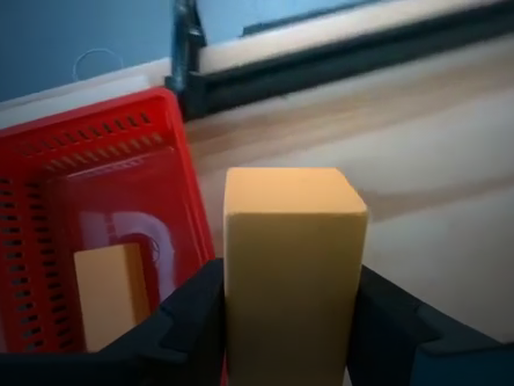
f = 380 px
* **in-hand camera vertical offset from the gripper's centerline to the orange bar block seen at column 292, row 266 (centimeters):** up 2
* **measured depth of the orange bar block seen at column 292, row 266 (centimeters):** 8
